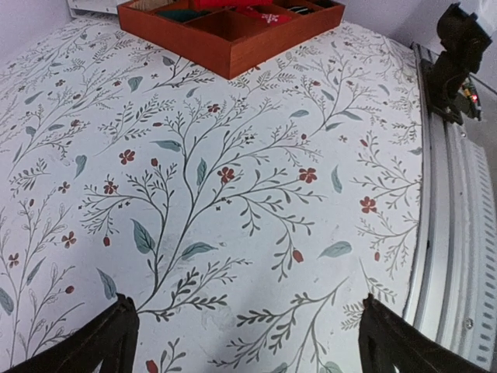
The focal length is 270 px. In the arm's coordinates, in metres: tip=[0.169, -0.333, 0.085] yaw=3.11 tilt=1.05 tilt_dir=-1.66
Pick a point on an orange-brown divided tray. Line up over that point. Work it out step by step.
Orange-brown divided tray: pixel (227, 42)
Going straight down, the gripper lands at: (235, 327)
Gap right in the image ≈ -0.021 m
Gap up in the image ≈ 0.273 m
Image right, in the arm's axes = (cos(yaw), sin(yaw)) = (cos(3.11), sin(3.11)) = (-1.000, 0.032)
Image up, in the arm's axes = (-sin(yaw), cos(yaw)) = (-0.032, -1.000)
Move = gap right · image right + gap up · image up = -0.021 · (-1.000, 0.032) + 0.273 · (-0.032, -1.000) = (0.012, -0.274) m
Target = tip + move = (0.169, -0.333) + (0.012, -0.274) = (0.181, -0.607) m
Distance to move = √(0.012² + (-0.274)²) = 0.274 m
Already lined up (within 0.02 m)? 0.274 ≥ 0.02, so no
